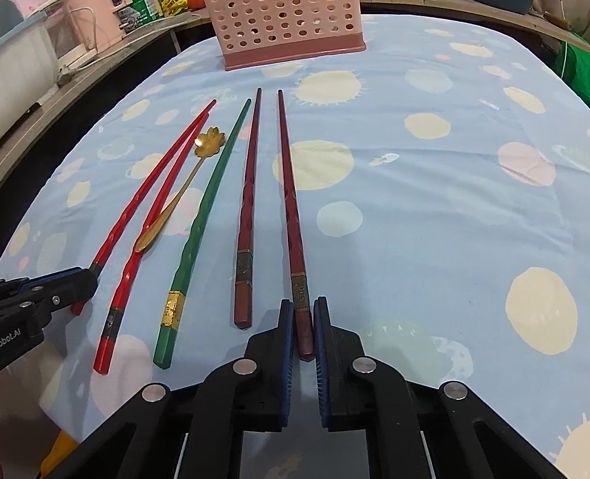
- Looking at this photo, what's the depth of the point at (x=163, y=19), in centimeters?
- Roughly 57.5cm from the viewpoint.
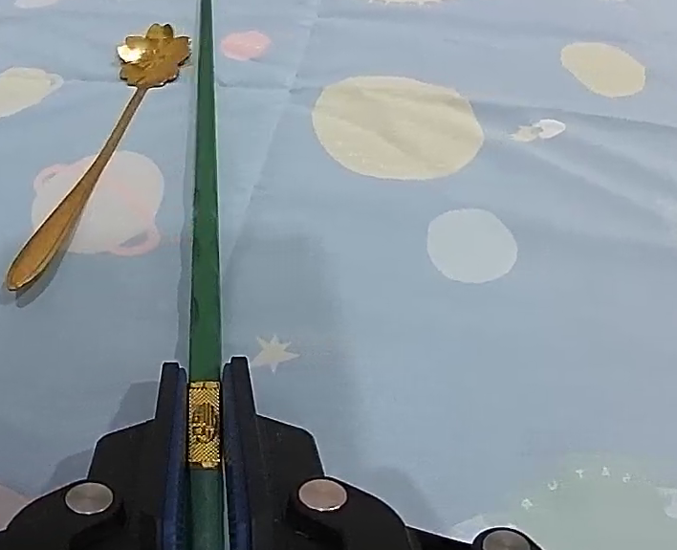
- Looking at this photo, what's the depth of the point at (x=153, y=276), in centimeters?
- Roughly 14.7cm from the viewpoint.
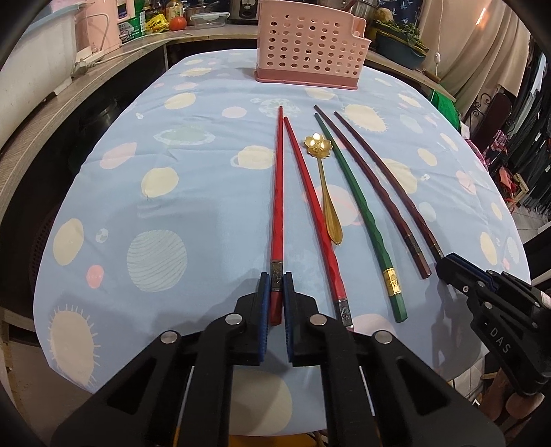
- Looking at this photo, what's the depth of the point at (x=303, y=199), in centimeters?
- Roughly 16.5cm from the viewpoint.
